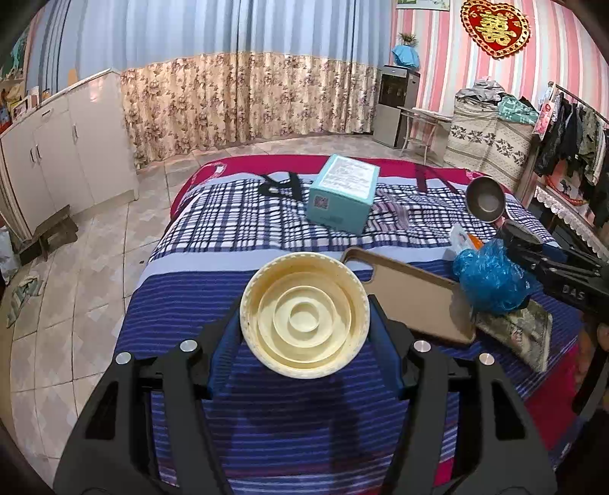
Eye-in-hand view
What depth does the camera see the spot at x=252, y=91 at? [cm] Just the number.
185.8
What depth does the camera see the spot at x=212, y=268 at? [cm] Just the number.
20.9
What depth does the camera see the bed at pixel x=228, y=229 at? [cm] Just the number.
25.3
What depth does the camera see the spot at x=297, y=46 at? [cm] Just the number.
174.0
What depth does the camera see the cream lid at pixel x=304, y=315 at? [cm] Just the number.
10.8
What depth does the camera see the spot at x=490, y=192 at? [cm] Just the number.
29.8
